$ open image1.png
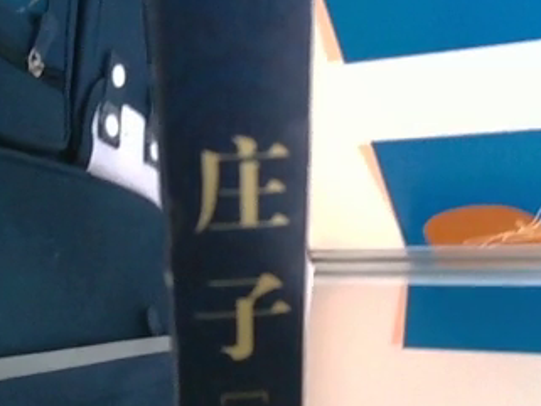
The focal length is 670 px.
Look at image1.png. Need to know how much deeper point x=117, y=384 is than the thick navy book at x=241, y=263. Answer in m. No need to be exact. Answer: 0.32 meters
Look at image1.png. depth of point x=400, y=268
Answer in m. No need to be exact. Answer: 0.96 meters
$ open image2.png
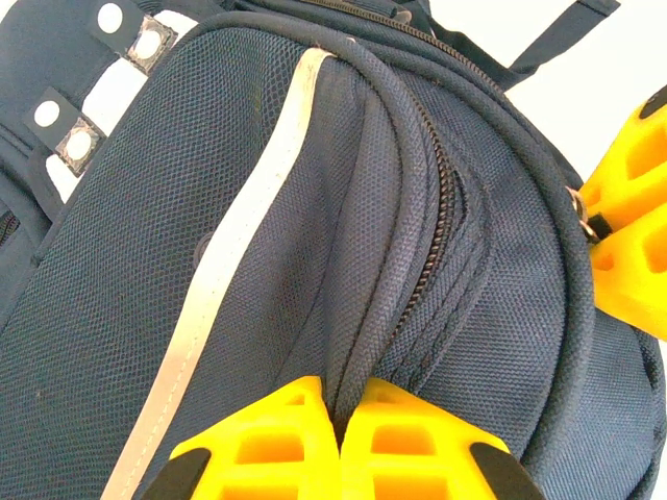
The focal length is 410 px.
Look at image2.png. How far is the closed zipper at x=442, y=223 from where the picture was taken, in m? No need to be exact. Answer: 0.09 meters
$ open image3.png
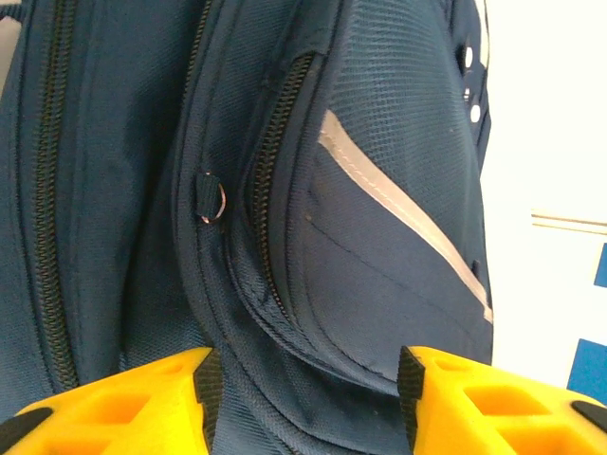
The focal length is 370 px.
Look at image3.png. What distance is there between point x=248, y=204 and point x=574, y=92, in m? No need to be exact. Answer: 0.59 meters
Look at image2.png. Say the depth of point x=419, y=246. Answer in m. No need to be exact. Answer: 0.08 meters
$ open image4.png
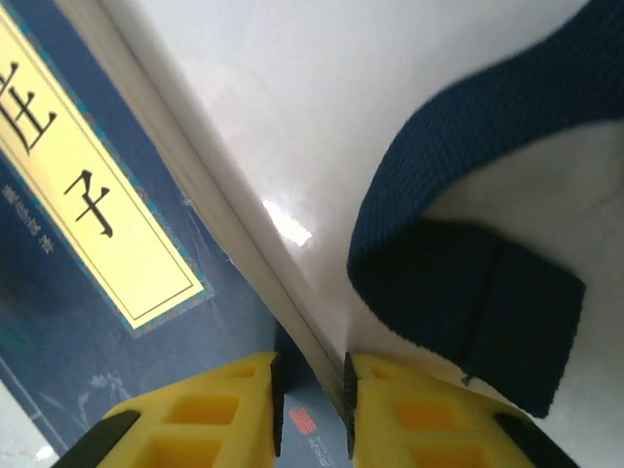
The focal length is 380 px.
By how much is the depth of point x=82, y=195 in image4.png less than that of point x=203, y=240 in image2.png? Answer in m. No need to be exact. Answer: 0.02 meters
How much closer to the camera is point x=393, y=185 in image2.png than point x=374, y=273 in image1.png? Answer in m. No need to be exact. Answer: 0.89 meters
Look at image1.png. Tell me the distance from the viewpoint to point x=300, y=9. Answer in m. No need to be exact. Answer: 0.04 meters
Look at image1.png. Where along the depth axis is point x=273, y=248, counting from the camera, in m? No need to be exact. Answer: 0.05 meters
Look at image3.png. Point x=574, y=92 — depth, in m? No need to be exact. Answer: 0.51 meters
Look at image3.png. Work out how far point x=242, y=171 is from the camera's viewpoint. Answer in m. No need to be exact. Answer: 0.10 meters
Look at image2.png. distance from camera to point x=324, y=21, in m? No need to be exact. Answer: 0.12 meters
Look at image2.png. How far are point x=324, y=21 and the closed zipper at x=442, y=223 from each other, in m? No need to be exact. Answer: 0.07 meters
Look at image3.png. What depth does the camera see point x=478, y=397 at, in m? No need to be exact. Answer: 0.07 meters
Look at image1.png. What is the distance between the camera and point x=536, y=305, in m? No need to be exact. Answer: 0.89 meters
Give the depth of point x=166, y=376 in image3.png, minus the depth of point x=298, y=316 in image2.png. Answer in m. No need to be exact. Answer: -0.03 meters
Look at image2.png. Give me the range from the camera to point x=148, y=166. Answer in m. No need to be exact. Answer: 0.13 meters
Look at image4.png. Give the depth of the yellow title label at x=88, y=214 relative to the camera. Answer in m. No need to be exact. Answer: 0.10 meters
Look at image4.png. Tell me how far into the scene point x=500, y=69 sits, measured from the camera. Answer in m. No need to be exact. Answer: 0.06 meters
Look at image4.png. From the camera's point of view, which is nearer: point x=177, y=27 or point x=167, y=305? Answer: point x=177, y=27
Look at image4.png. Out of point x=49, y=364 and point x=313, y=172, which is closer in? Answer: point x=313, y=172
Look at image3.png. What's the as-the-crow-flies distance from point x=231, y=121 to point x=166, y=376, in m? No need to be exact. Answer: 0.06 meters
